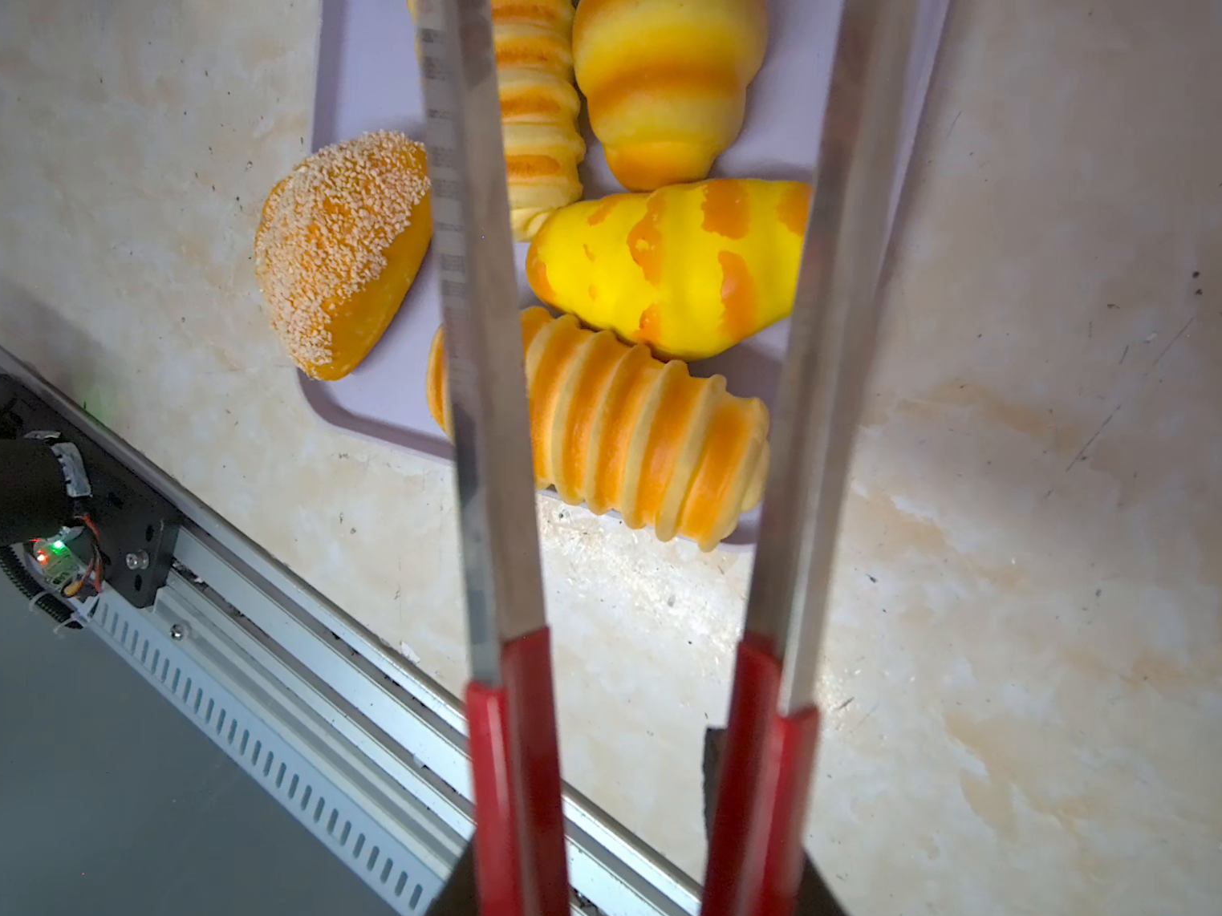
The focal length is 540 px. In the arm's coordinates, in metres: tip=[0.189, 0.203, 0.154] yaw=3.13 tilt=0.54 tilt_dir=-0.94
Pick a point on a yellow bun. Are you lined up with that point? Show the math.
Yellow bun: at (343, 232)
Spot straight below the gripper: (737, 580)
Offset right in the picture: about -0.152 m
Offset up in the picture: about 0.135 m
Picture right, in the arm's axes = (cos(yaw), sin(yaw)) = (cos(3.13), sin(3.13)) = (-1.000, 0.012)
Picture up, in the arm's axes = (-sin(yaw), cos(yaw)) = (-0.012, -1.000)
Move = offset right * picture right + offset up * picture up = -0.152 * (-1.000, 0.012) + 0.135 * (-0.012, -1.000) = (0.150, -0.137) m
Target = tip + move = (0.189, 0.203) + (0.150, -0.137) = (0.339, 0.066) m
Length of the move = sqrt(0.150^2 + (-0.137)^2) = 0.203 m
Lined up (within 0.02 m)? 0.203 >= 0.02, so no
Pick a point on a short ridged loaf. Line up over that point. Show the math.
Short ridged loaf: at (648, 446)
Spot straight below the gripper: (737, 580)
Offset right in the picture: about -0.023 m
Offset up in the picture: about 0.054 m
Picture right, in the arm's axes = (cos(yaw), sin(yaw)) = (cos(3.13), sin(3.13)) = (-1.000, 0.012)
Picture up, in the arm's axes = (-sin(yaw), cos(yaw)) = (-0.012, -1.000)
Move = offset right * picture right + offset up * picture up = -0.023 * (-1.000, 0.012) + 0.054 * (-0.012, -1.000) = (0.022, -0.054) m
Target = tip + move = (0.189, 0.203) + (0.022, -0.054) = (0.211, 0.149) m
Length of the move = sqrt(0.022^2 + (-0.054)^2) = 0.058 m
Lined up to begin with (within 0.02 m)? 0.058 >= 0.02, so no
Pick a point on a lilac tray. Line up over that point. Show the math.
Lilac tray: at (371, 85)
Spot straight below the gripper: (737, 580)
Offset right in the picture: about -0.179 m
Offset up in the picture: about 0.219 m
Picture right, in the arm's axes = (cos(yaw), sin(yaw)) = (cos(3.13), sin(3.13)) = (-1.000, 0.012)
Picture up, in the arm's axes = (-sin(yaw), cos(yaw)) = (-0.012, -1.000)
Move = offset right * picture right + offset up * picture up = -0.179 * (-1.000, 0.012) + 0.219 * (-0.012, -1.000) = (0.176, -0.221) m
Target = tip + move = (0.189, 0.203) + (0.176, -0.221) = (0.365, -0.018) m
Length of the move = sqrt(0.176^2 + (-0.221)^2) = 0.283 m
Lined up to begin with (within 0.02 m)? 0.283 >= 0.02, so no
